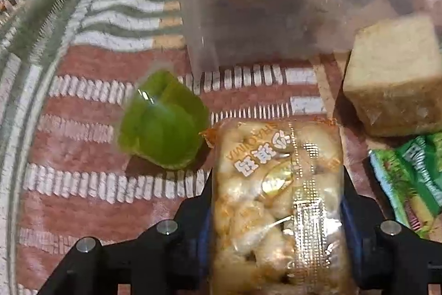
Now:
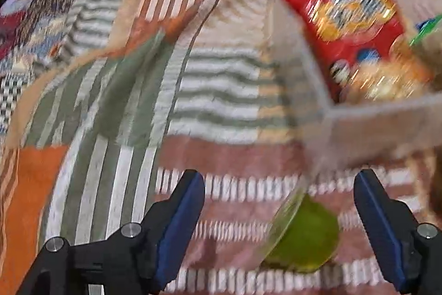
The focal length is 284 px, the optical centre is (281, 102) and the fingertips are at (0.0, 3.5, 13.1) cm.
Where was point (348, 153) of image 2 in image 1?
[227, 41]
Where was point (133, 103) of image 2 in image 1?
[49, 25]
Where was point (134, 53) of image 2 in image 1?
out of view
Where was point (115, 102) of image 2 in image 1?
[31, 22]
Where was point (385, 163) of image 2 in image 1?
[282, 62]
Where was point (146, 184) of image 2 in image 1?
[43, 93]
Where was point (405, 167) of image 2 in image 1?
[308, 68]
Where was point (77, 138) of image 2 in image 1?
out of view
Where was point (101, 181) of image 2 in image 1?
[11, 97]
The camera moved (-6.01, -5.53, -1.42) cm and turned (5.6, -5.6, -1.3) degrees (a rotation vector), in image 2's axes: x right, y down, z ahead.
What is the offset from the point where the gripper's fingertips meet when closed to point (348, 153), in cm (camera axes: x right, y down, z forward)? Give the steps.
In image 1: (227, 41)
Lens distortion: small
Corrected for the turn = (227, 41) rotated by (-5.6, 5.6, 1.3) degrees = (257, 69)
Parallax in x = 257 - 348 = -91 px
Pixels from centre = 257 - 281 = -24 px
Depth = (focal length * move right - pixels from centre * move ahead) / parallax = (284 * (-6.01) - (-24) * (-1.42)) / (-91) = (-1706.84 - 34.08) / (-91) = -1740.92 / (-91) = 19.1 cm
Right of the camera = (x - centre x) * depth / focal length = (348 - 281) * 19.1 / 284 = 4.5 cm
Down from the camera = (y - centre y) * depth / focal length = (153 - 102) * 19.1 / 284 = 3.4 cm
Offset = (right, down, depth) - fingertips = (4.5, 3.4, 19.1) - (0.0, 3.5, 13.1) = (4.5, -0.1, 6.0) cm
If I closed now, would that point be between the fingertips? no
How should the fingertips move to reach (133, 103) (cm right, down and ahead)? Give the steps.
In image 1: (49, 25)
Lens distortion: too large to triangulate
Depth by eye ~ 22.7 cm
Right of the camera ~ -13.2 cm
Down from the camera ~ 0.1 cm
Offset = (right, down, depth) - fingertips = (-13.2, 0.1, 22.7) - (0.0, 3.5, 13.1) = (-13.2, -3.4, 9.6) cm
If I closed now, would that point be between the fingertips? no
